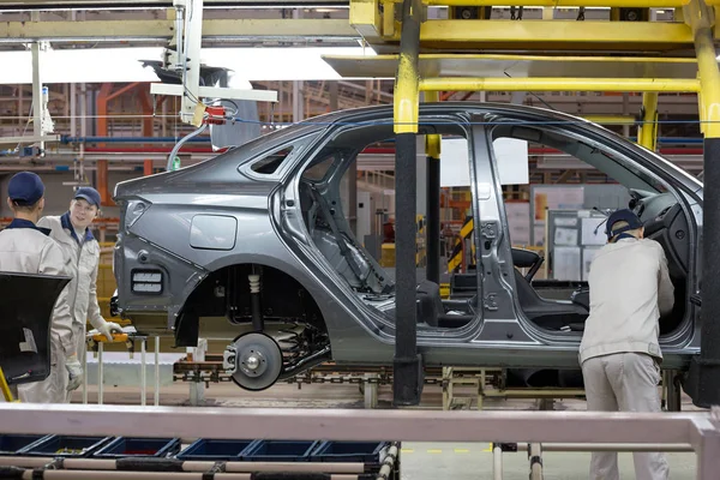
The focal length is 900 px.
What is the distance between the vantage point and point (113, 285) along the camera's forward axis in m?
11.5

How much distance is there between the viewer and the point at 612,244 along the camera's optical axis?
4574 mm

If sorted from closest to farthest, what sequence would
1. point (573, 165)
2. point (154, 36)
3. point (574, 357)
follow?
point (574, 357) < point (154, 36) < point (573, 165)

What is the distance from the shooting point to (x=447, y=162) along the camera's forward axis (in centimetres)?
863

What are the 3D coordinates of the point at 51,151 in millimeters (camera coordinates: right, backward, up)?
(-5605, -16250, 1600)

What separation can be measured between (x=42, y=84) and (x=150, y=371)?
3.55m

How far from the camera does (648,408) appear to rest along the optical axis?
4.32 m

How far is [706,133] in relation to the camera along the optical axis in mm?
4129

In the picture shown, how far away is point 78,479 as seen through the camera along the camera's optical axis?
10.5ft

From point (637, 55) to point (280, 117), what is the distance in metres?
14.0

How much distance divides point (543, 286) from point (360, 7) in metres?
3.07

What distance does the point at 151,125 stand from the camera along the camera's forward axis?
18.4 metres

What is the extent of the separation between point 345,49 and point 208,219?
194cm

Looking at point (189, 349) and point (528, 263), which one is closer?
point (528, 263)

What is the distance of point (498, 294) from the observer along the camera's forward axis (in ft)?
14.9

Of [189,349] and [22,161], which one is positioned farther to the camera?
[22,161]

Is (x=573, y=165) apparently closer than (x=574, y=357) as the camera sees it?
No

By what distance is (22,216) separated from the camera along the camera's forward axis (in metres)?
4.74

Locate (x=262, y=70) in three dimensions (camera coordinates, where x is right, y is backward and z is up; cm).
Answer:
(-65, -596, 113)

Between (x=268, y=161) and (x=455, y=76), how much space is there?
115 cm

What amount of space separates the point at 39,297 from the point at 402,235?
5.49 ft

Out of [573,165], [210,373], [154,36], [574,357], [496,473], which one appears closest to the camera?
[496,473]

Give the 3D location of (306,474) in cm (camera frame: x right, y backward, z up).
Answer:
(-19, -323, -85)
